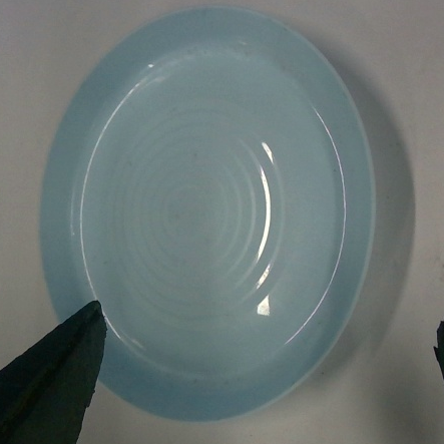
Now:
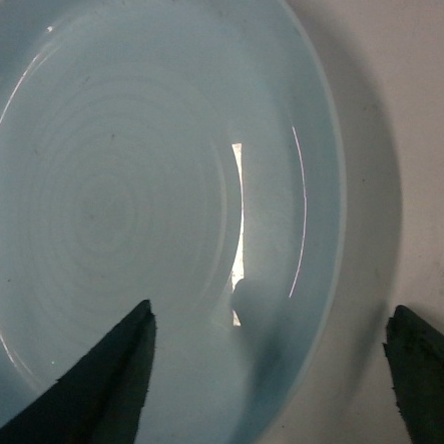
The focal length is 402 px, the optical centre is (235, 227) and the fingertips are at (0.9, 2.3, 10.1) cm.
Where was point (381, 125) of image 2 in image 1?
[402, 158]
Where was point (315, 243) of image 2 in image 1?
[351, 241]
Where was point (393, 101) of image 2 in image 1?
[411, 142]
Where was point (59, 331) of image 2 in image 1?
[147, 301]
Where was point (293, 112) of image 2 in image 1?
[337, 146]
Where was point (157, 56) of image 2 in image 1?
[232, 96]
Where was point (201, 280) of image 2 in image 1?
[263, 267]
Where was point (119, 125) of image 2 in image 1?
[200, 147]
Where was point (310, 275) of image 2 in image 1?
[346, 264]
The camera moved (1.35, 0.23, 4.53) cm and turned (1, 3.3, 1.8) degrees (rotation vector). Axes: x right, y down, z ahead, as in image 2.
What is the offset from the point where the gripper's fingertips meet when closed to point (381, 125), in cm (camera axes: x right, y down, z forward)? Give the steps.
In image 1: (402, 158)
Lens distortion: small
Without the rotation = (402, 158) rotated by (-1, -3.3, -1.8) degrees = (373, 162)
Parallax in y = 162 − 125 = 37 px
Pixels from centre = 162 − 227 = -65 px
Depth = (focal length × move down − pixels from centre × move ahead) ÷ parallax = (402 × 0.23 − (-65) × 4.53) ÷ 37 = (92.46 − (-294.45)) ÷ 37 = 386.91 ÷ 37 = 10.5 cm
Right of the camera = (x − centre x) × depth ÷ focal length = (381 − 235) × 10.5 ÷ 402 = 3.8 cm
Down from the camera = (y − centre y) × depth ÷ focal length = (125 − 227) × 10.5 ÷ 402 = -2.7 cm
Offset = (right, down, depth) − fingertips = (3.8, -2.7, 10.5) − (0.9, 2.3, 10.1) = (2.9, -5.0, 0.4) cm
Is that point where the fingertips would close? no
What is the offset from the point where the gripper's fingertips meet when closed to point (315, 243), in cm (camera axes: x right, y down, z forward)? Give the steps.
In image 1: (351, 241)
Lens distortion: small, but there's too little parallax to triangulate reliably
Estimated depth ≈ 10.8 cm
Right of the camera = (x − centre x) × depth ÷ focal length = (315 − 235) × 10.8 ÷ 402 = 2.1 cm
Down from the camera = (y − centre y) × depth ÷ focal length = (243 − 227) × 10.8 ÷ 402 = 0.4 cm
Offset = (right, down, depth) − fingertips = (2.1, 0.4, 10.8) − (0.9, 2.3, 10.1) = (1.2, -1.9, 0.7) cm
Is that point where the fingertips would close? no
